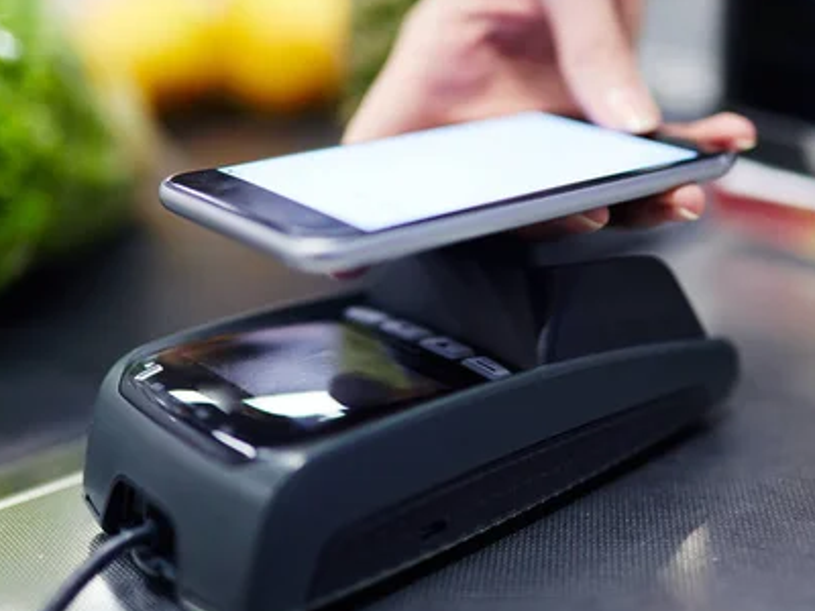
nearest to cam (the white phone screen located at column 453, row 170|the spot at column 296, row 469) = the spot at column 296, row 469
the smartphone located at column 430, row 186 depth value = 40.0 centimeters
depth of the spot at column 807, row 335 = 49.4 centimeters
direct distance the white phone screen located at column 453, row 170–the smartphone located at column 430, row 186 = 1.6 centimeters
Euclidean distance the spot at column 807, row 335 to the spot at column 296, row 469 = 19.7 centimeters
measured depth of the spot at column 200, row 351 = 39.7 centimeters
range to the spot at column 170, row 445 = 36.5 centimeters
